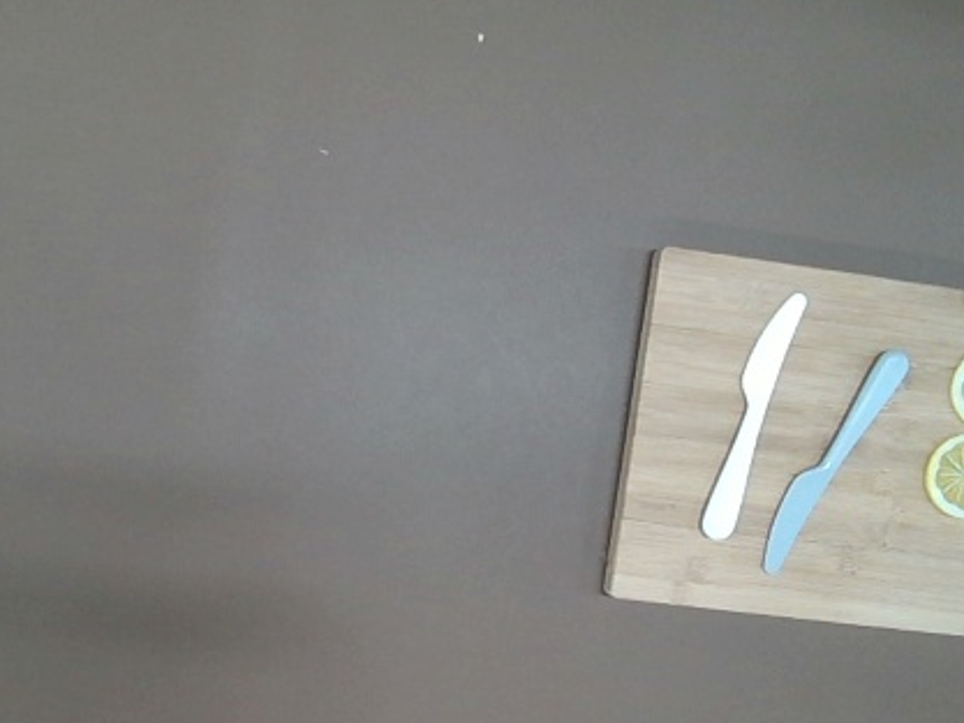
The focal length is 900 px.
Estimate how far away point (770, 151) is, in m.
0.600
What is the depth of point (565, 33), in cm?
58.4
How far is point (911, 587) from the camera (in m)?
0.625
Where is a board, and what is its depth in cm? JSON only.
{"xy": [877, 560], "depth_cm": 62.0}
